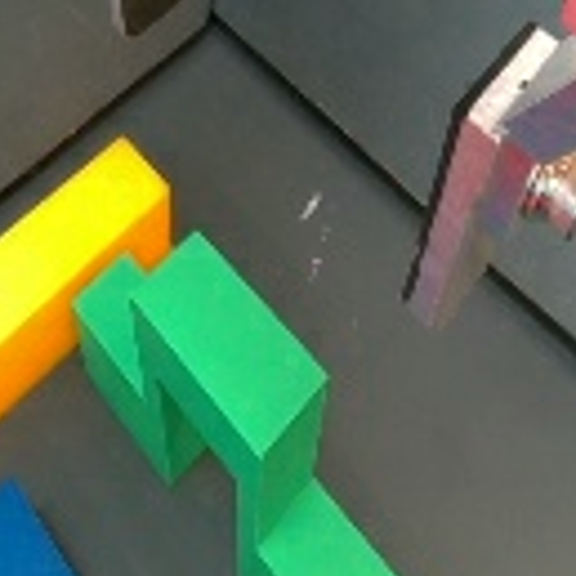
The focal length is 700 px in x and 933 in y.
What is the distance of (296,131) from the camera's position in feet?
1.32

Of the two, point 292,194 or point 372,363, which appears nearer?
point 372,363

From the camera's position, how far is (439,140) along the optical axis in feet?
1.23

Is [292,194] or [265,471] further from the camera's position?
[292,194]

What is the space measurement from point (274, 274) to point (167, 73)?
12.9 cm

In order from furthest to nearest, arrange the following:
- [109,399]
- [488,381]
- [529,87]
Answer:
[488,381], [109,399], [529,87]

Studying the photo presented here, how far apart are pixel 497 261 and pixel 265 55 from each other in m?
0.16

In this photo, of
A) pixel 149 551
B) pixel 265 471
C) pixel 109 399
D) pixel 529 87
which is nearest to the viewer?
pixel 529 87

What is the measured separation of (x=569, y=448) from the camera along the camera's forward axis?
0.32 m

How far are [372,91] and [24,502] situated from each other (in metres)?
0.24

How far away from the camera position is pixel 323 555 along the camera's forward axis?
24.7 centimetres

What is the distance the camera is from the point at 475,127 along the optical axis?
0.11m

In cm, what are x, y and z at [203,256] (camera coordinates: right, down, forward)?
(-2.9, -0.8, 23.4)

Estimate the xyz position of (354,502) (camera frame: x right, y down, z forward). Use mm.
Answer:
(28, 69, 305)

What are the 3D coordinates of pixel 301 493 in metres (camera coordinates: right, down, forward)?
(0.005, 0.056, 0.256)

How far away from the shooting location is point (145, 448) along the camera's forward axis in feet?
0.99

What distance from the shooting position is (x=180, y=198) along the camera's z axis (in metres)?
0.38

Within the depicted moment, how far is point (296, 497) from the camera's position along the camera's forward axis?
0.837ft

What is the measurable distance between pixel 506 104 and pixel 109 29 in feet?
1.05

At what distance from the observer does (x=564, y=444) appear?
325 millimetres

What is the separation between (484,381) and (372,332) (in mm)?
54

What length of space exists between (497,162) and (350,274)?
0.25 meters

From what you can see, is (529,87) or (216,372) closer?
(529,87)
